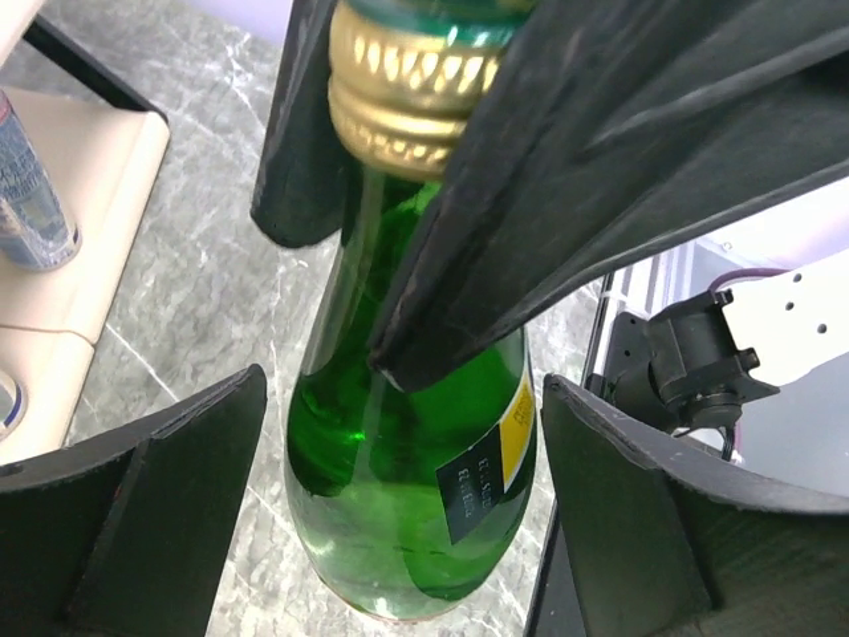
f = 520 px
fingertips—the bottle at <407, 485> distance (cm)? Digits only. 5.4
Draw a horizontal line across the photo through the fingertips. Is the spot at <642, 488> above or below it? below
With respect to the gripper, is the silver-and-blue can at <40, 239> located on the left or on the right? left
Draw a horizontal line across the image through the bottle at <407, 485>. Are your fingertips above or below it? above
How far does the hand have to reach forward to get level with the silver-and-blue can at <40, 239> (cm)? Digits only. 18.9
